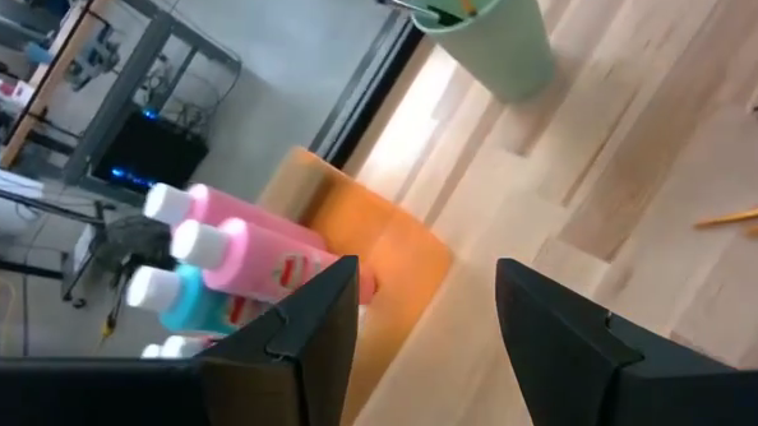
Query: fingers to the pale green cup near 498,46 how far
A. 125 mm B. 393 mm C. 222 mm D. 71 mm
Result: C.
